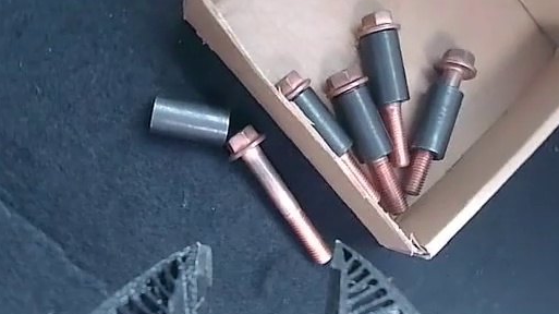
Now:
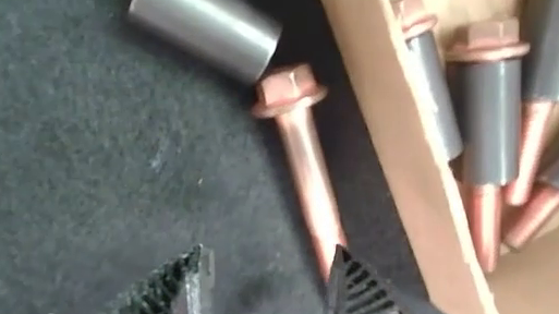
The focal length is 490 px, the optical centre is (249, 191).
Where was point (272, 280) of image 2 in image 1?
[275, 257]
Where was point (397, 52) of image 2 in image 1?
[287, 107]
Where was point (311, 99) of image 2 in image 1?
[257, 141]
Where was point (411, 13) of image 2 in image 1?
[294, 82]
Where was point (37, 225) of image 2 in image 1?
[129, 258]
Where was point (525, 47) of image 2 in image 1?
[364, 78]
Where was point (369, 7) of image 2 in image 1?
[266, 86]
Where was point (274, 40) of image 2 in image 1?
[227, 119]
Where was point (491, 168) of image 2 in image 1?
[375, 149]
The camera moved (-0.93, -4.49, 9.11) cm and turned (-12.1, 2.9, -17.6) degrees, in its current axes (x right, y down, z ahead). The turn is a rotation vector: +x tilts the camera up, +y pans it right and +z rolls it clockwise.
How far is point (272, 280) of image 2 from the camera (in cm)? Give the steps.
Match in image 1: (275, 257)
Lens distortion: small
Corrected for the turn = (275, 257) rotated by (12.1, -2.9, 17.6) degrees = (245, 156)
Disparity in y = 156 - 280 = -124 px
Pixels from centre = 156 - 191 = -35 px
Depth = (focal length * move down - pixels from centre * move ahead) / disparity = (490 * (-4.49) - (-35) * 9.11) / (-124) = (-2200.1 - (-318.85)) / (-124) = -1881.25 / (-124) = 15.2 cm
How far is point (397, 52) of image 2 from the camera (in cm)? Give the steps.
Match in image 1: (287, 107)
Lens distortion: small
Corrected for the turn = (287, 107) rotated by (12.1, -2.9, 17.6) degrees = (305, 10)
Disparity in x = 305 - 397 = -92 px
Pixels from centre = 305 - 249 = 56 px
Depth = (focal length * move right - pixels from centre * move ahead) / disparity = (490 * (-0.93) - 56 * 9.11) / (-92) = (-455.7 - 510.16) / (-92) = -965.86 / (-92) = 10.5 cm
